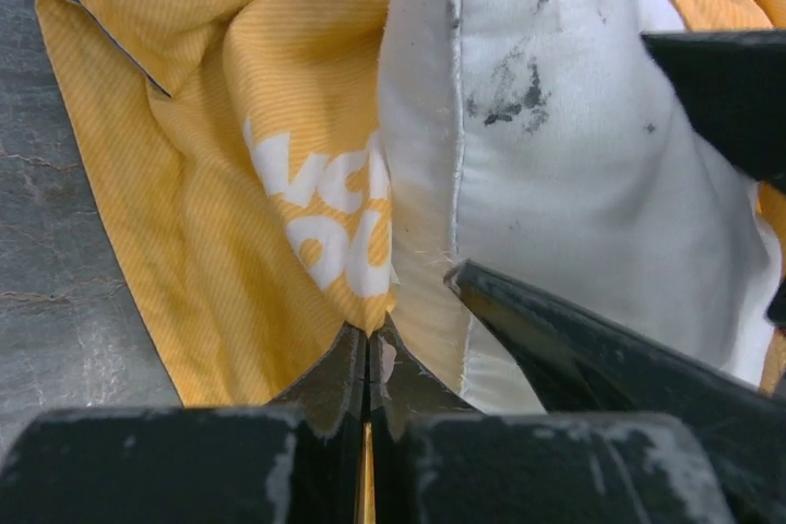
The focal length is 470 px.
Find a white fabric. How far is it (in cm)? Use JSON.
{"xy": [562, 185], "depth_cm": 11.5}
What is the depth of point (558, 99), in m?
0.11
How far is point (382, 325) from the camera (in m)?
0.13
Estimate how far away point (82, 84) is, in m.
0.19
